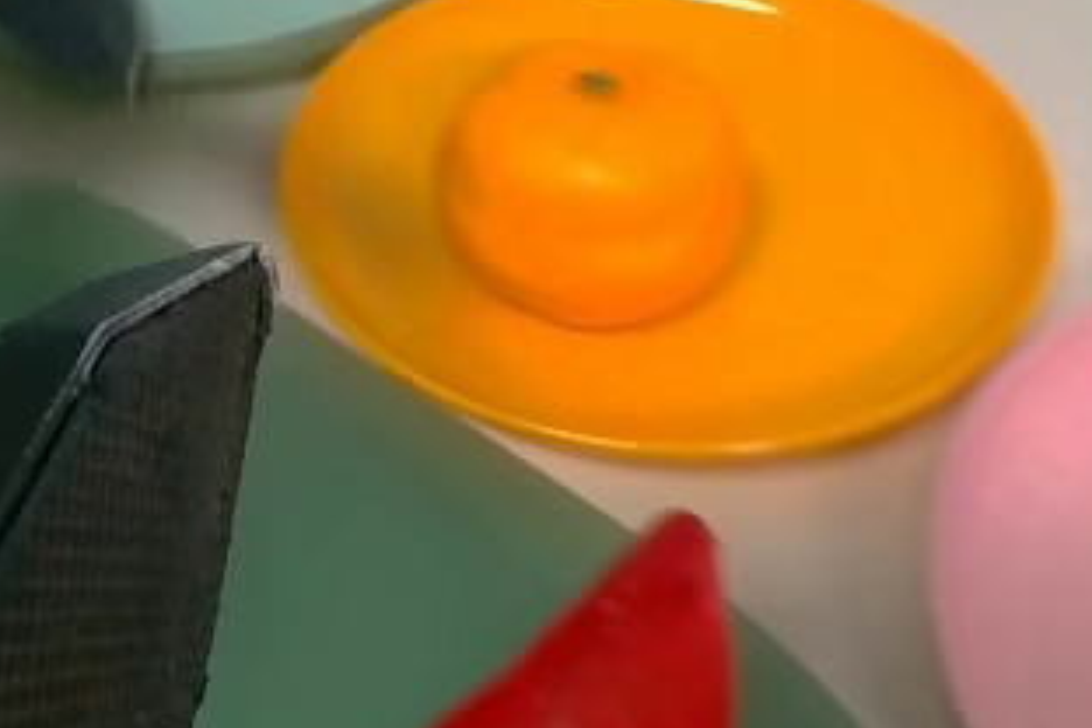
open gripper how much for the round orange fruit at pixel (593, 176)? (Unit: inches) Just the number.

2.9

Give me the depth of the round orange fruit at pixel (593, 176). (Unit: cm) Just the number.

30.1

